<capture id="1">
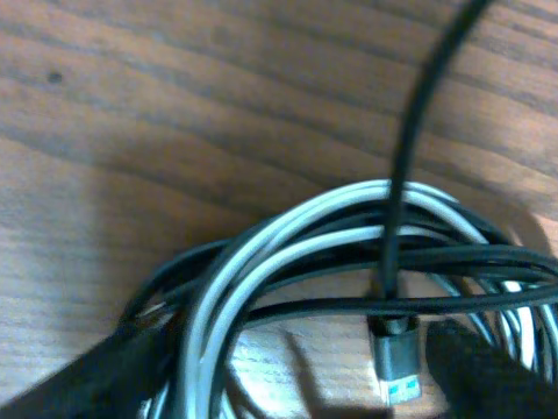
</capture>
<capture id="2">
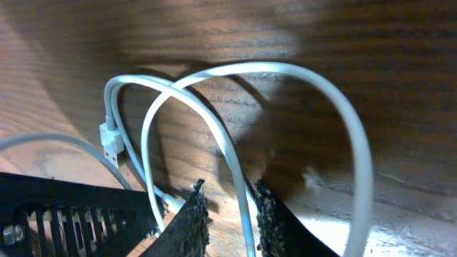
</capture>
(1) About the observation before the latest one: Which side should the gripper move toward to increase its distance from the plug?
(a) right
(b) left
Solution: (b)
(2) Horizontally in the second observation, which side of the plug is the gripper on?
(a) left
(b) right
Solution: (b)
